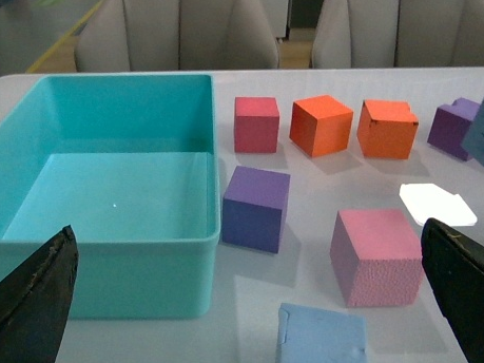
When swapping the pink foam cube at (375, 252) and the purple foam cube at (256, 194), which object travels toward the left of the frame: the purple foam cube at (256, 194) or the pink foam cube at (375, 252)?
1. the purple foam cube 2. the pink foam cube
2.
Always grabbing the rightmost remaining item in view, which of the purple foam cube at (256, 194) or the pink foam cube at (375, 252) gets picked second?
1. the pink foam cube 2. the purple foam cube
2.
